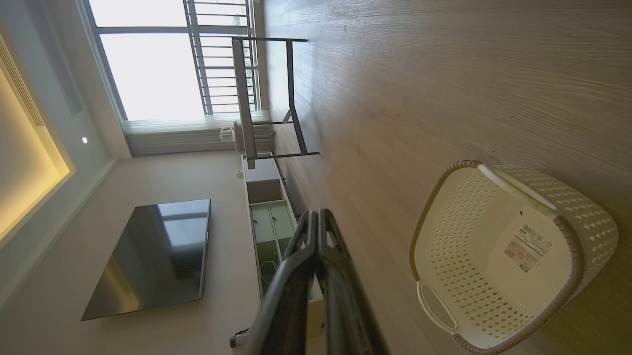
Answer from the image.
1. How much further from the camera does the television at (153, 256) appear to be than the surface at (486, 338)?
1.42 m
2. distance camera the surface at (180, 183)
2.81 m
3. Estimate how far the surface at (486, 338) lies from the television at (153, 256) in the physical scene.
2.12 m
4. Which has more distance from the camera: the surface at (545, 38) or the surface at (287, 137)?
the surface at (287, 137)
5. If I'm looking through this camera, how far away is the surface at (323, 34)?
1.28 m
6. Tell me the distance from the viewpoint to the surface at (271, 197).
2.40 m
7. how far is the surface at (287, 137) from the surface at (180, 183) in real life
1.37 m
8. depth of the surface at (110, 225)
2.19 m
